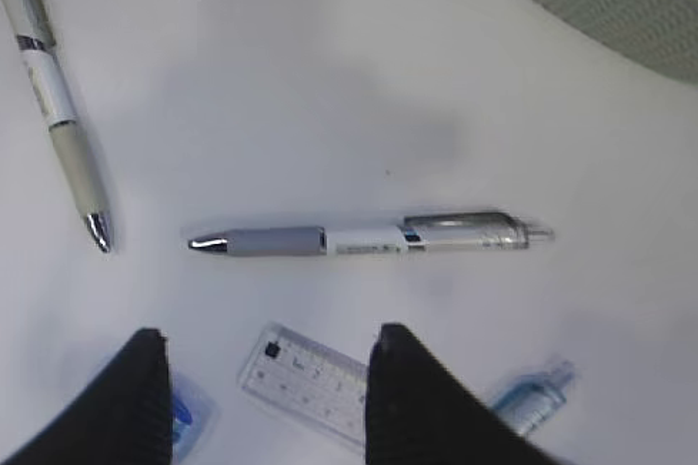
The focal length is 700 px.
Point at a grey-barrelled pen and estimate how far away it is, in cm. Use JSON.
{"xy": [370, 237], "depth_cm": 28.4}
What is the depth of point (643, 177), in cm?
30.0
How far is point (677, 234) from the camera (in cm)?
29.7
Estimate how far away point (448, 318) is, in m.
0.289
